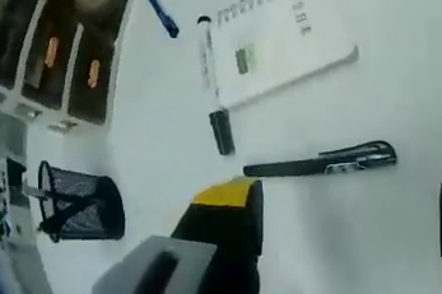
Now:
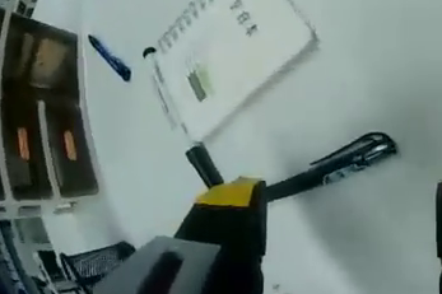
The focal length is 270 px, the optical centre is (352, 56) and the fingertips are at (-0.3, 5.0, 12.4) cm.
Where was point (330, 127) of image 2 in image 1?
[346, 127]
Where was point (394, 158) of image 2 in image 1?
[392, 167]
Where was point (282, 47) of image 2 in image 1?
[326, 52]
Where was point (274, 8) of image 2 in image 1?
[330, 19]
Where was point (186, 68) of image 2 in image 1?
[237, 43]
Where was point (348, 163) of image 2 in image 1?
[352, 160]
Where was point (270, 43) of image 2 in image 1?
[317, 46]
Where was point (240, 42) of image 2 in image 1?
[291, 37]
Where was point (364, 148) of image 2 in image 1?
[369, 152]
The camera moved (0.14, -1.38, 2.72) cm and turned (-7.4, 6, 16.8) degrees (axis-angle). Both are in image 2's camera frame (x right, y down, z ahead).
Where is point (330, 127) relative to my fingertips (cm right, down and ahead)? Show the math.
Match in image 1: (346, 127)
Lens distortion: small
Without the rotation = (346, 127) rotated by (7.4, -6, -16.8) degrees = (334, 94)
Shift in y = 94 − 127 = -33 px
Pixels from centre = 94 − 56 = 38 px
Depth = (focal length × move down − pixels from centre × move ahead) ÷ shift = (270 × (-1.38) − 38 × 2.72) ÷ (-33) = (-372.6 − 103.36) ÷ (-33) = -475.96 ÷ (-33) = 14.4 cm
Right of the camera = (x − centre x) × depth ÷ focal length = (330 − 352) × 14.4 ÷ 270 = -1.2 cm
Down from the camera = (y − centre y) × depth ÷ focal length = (127 − 56) × 14.4 ÷ 270 = 3.8 cm
Offset = (right, down, depth) − fingertips = (-1.2, 3.8, 14.4) − (-0.3, 5.0, 12.4) = (-0.9, -1.2, 2.0) cm
Would closing now pinch that exact spot? no
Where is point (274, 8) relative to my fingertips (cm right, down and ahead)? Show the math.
Match in image 1: (330, 19)
Lens distortion: too large to triangulate
Depth ≈ 16.0 cm
Right of the camera ≈ -4.8 cm
Down from the camera ≈ -3.0 cm
Offset = (right, down, depth) − fingertips = (-4.8, -3.0, 16.0) − (-0.3, 5.0, 12.4) = (-4.5, -8.0, 3.6) cm
Would closing now pinch that exact spot? no
